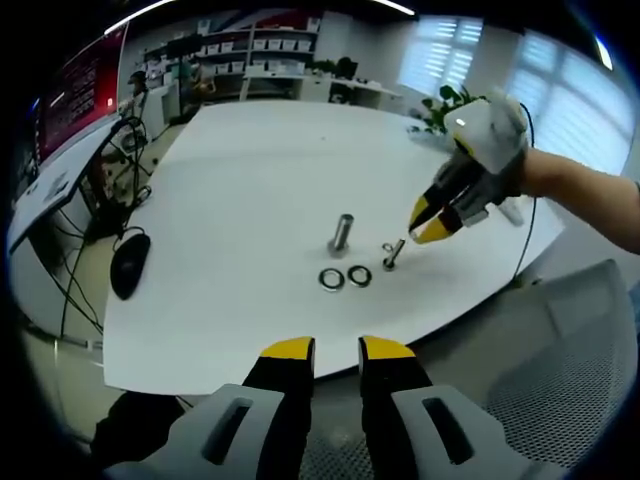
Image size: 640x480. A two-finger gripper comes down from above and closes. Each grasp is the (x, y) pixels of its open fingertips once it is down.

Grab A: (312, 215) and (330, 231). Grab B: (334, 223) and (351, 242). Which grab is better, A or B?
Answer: B

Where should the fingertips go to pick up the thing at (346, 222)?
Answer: [[328, 229], [355, 237]]

